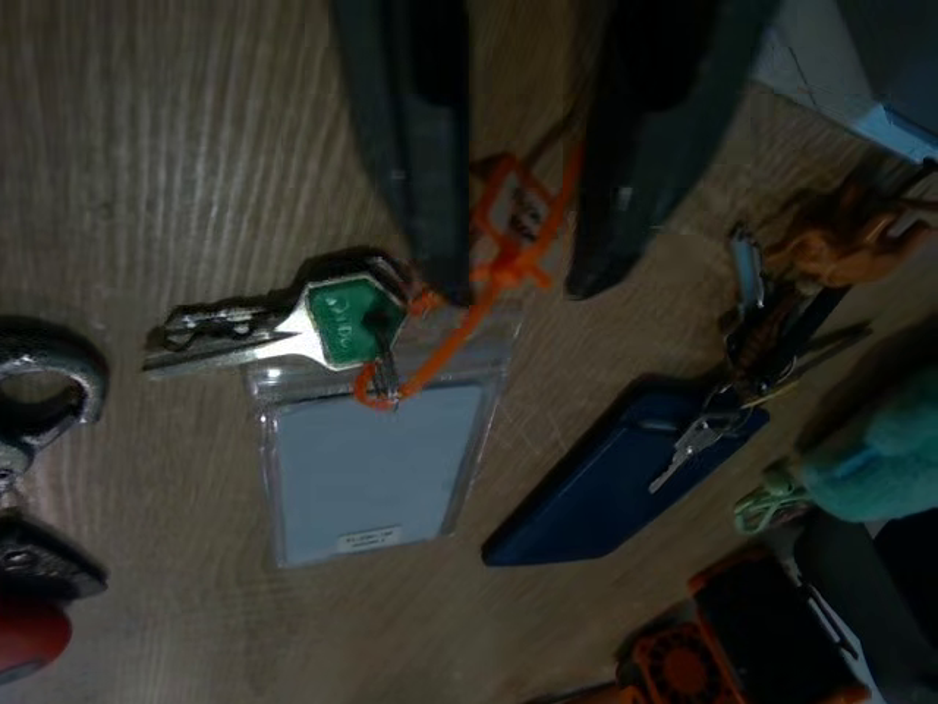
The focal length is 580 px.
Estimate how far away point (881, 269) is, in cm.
15.2
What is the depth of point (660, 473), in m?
0.23
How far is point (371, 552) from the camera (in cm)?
24.0
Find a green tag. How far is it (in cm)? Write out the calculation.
Location: (340, 307)
Edges: (320, 331), (400, 305)
Apparent span = √((400 − 320)² + (331 − 305)²) = 84 px
Physical span ≈ 1.9 cm
Depth = focal length × physical span / apparent span = 580 × 1.9 / 84 = 13.1 cm
